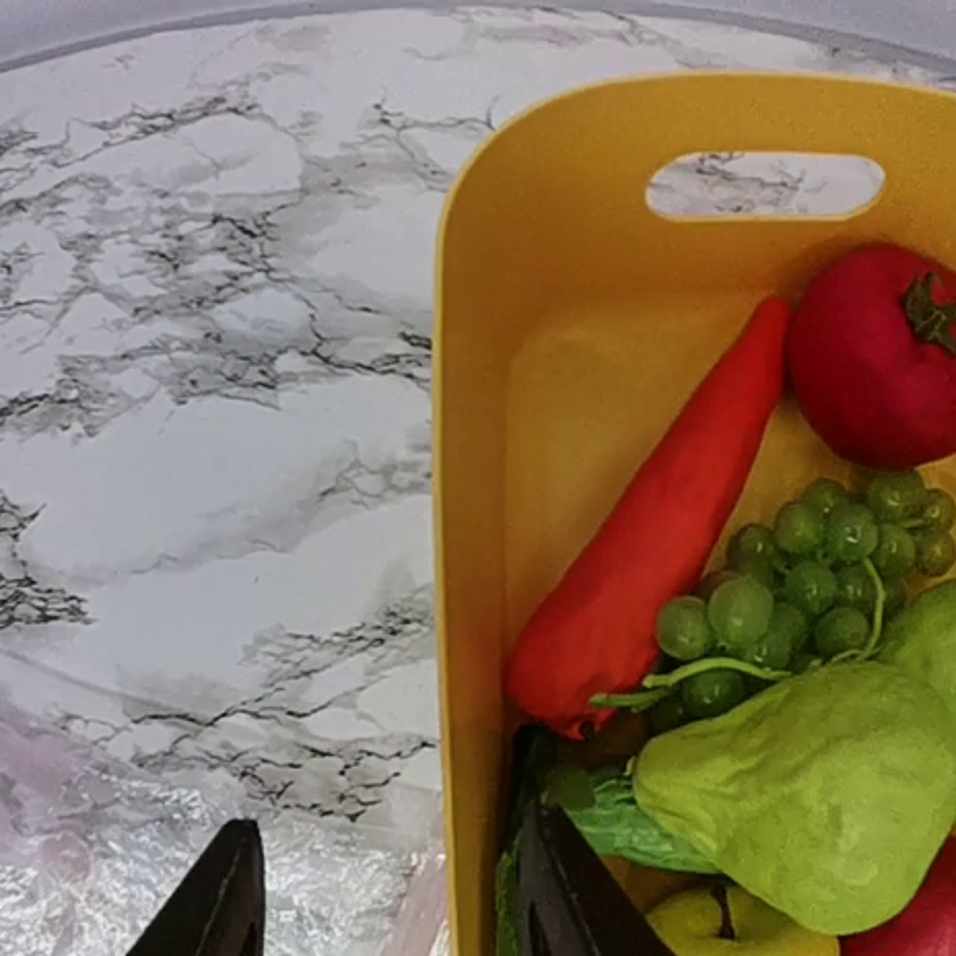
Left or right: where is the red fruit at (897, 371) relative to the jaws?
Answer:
right
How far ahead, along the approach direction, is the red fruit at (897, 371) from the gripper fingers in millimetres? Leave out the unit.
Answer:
107
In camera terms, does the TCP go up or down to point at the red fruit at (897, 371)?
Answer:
up
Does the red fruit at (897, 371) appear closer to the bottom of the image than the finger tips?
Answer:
no
